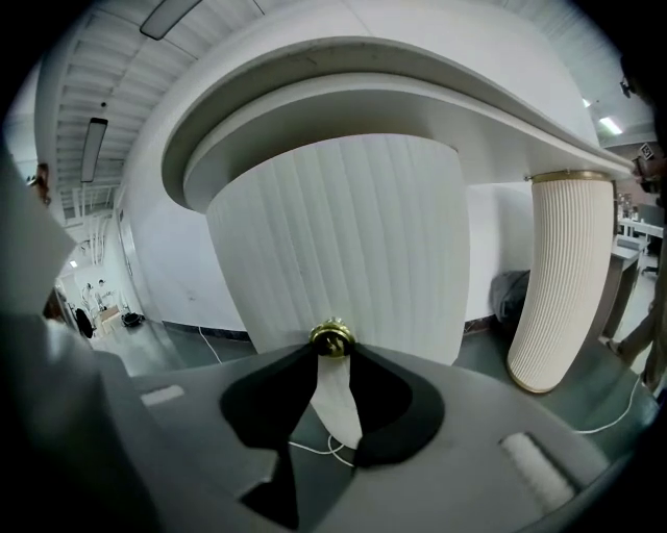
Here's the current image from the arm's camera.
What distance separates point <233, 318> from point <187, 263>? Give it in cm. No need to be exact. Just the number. 56
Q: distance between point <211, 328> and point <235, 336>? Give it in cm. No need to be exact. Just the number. 29
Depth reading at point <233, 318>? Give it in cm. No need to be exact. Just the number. 98
